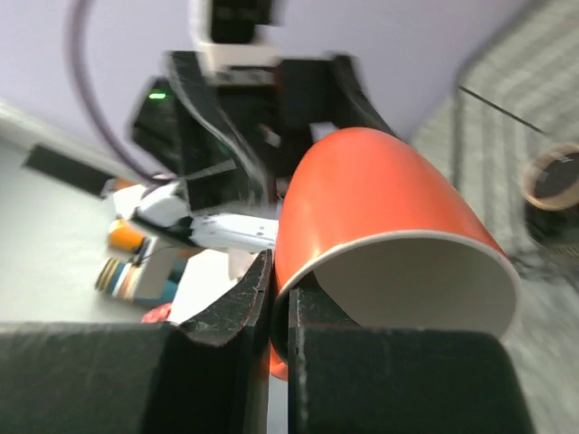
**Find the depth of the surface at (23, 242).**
Its depth is about 239.7 cm.

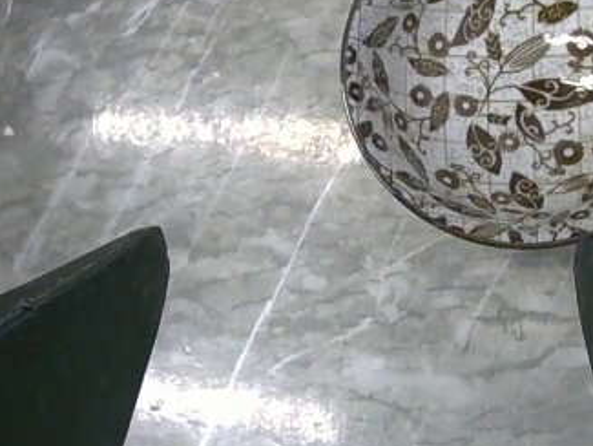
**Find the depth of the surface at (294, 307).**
Its depth is about 29.1 cm.

